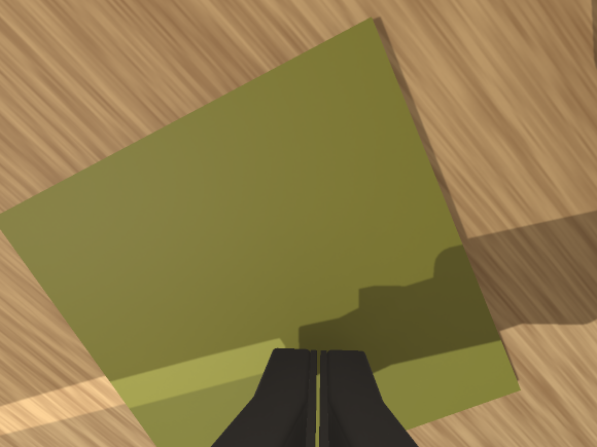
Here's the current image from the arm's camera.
**Question:** What's the camera depth reading for the tile at <268, 252> in centimetres?
**Answer:** 9.8

**Question:** Checking: how far is the spot at <394, 284> from my camera right now in centimetres?
**Answer:** 9.9

**Question:** What's the distance from my viewpoint to the spot at <157, 349> in centimetres?
**Answer:** 10.8

**Question:** Estimate depth: the spot at <227, 258>. (Unit: centimetres)
**Answer:** 9.9

**Question:** What's the z-distance of the spot at <164, 418> from the camera in centimetres?
**Answer:** 11.5

**Question:** How far is the spot at <164, 418> to the spot at <338, 212> in centimetres?
**Answer:** 8.4

**Question:** Distance of the spot at <312, 260> from the lens in centimetres?
**Answer:** 9.8

